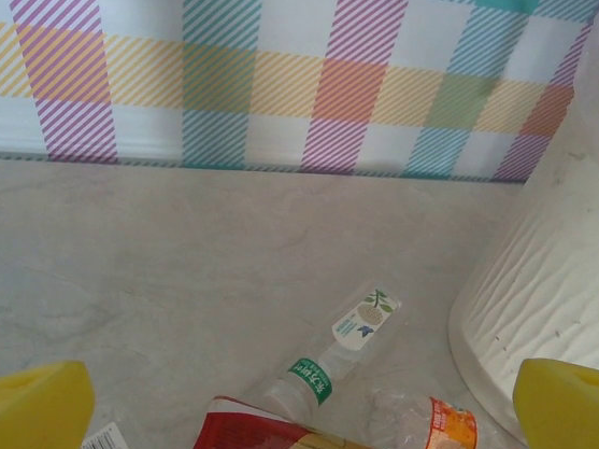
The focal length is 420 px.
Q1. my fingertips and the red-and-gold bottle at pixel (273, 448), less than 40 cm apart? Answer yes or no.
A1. Yes.

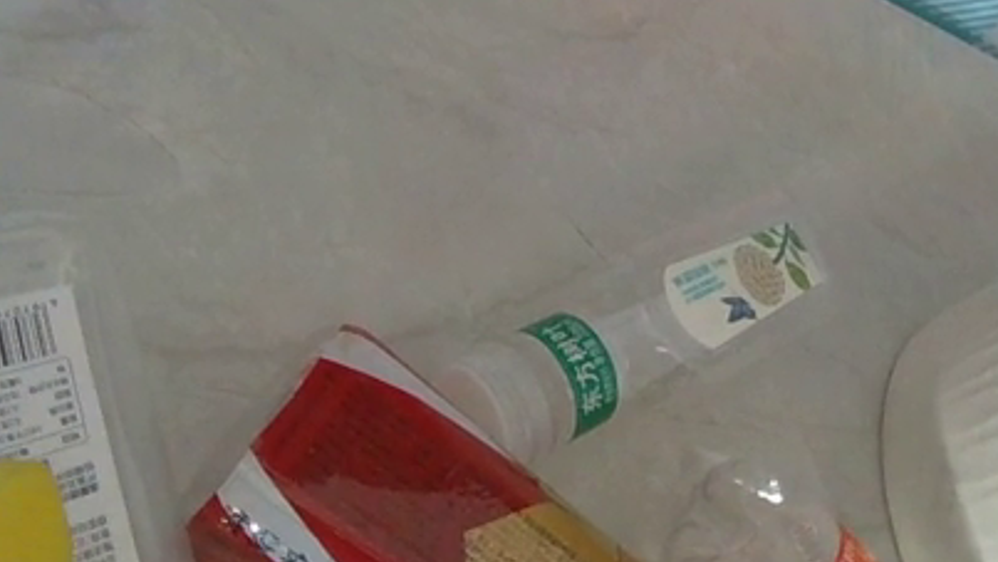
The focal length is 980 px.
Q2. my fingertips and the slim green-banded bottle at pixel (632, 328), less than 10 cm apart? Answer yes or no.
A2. No.

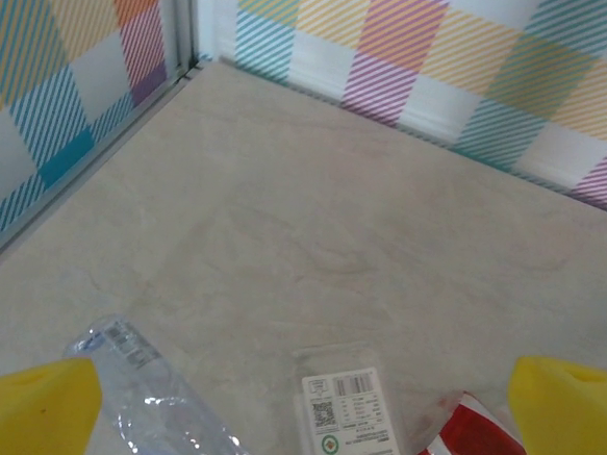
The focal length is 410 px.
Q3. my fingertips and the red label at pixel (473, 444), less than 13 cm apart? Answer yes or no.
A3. No.

